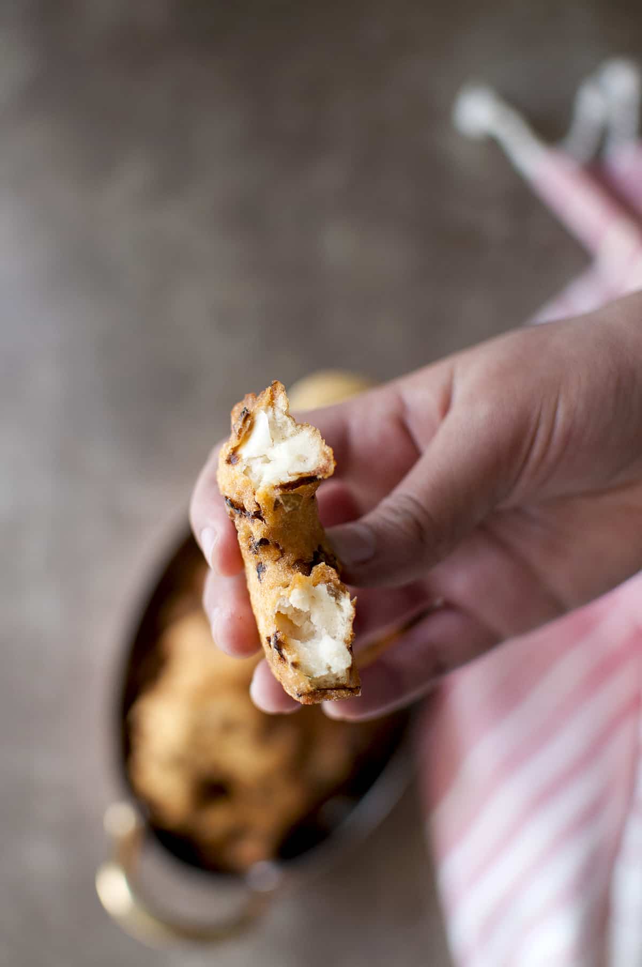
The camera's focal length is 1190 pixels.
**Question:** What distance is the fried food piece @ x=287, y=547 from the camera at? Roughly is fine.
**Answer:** about 0.33 m

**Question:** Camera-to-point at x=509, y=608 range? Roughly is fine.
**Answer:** about 0.48 m

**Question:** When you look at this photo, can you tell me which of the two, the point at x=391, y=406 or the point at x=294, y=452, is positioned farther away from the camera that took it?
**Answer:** the point at x=391, y=406

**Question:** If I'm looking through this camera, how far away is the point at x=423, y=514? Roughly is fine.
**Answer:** about 0.38 m

